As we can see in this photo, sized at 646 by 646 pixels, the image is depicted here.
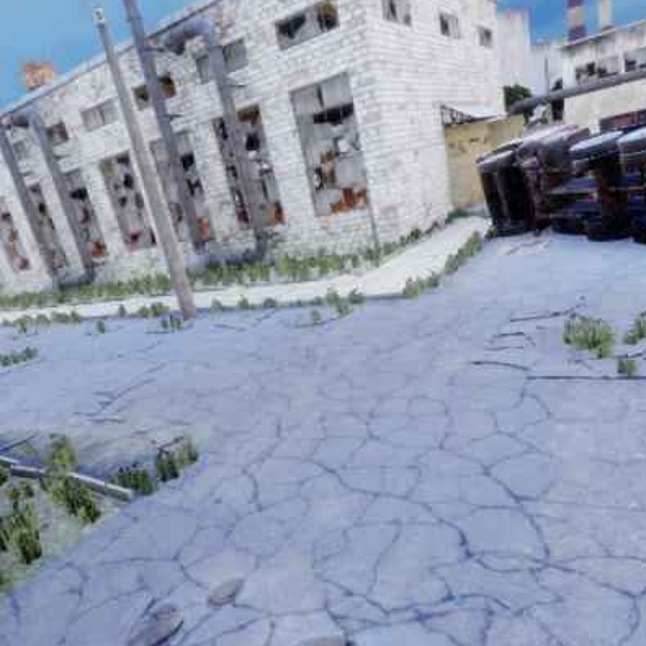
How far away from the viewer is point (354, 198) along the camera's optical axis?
2548cm

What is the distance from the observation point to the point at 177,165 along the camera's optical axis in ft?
83.0

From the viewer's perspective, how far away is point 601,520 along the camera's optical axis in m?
4.53

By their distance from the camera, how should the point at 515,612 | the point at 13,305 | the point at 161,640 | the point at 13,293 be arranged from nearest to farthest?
the point at 515,612, the point at 161,640, the point at 13,305, the point at 13,293

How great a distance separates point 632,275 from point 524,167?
755 centimetres

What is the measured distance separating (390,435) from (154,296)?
19072 mm

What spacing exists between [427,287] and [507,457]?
8.67m

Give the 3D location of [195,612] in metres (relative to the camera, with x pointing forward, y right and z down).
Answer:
(4.44, -1.13, 2.57)

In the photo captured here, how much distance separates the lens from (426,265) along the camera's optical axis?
17.0 metres

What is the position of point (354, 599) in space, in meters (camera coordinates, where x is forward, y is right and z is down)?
(4.23, 0.26, 2.32)

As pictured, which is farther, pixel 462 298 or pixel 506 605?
pixel 462 298

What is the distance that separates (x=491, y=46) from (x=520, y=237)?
2084cm

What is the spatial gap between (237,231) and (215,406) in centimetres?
1817

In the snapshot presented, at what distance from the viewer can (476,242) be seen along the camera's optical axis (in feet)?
57.1

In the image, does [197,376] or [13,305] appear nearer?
[197,376]

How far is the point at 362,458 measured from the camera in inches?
251

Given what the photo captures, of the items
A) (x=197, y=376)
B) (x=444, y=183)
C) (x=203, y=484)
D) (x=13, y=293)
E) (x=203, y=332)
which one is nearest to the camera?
(x=203, y=484)

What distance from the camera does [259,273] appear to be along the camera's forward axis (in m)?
21.5

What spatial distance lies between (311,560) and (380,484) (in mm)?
1293

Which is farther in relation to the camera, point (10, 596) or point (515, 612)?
point (10, 596)

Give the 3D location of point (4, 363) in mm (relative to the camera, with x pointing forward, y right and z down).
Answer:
(16085, -9948, 1314)

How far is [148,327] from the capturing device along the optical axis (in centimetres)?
1721

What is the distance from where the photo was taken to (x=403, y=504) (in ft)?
17.5
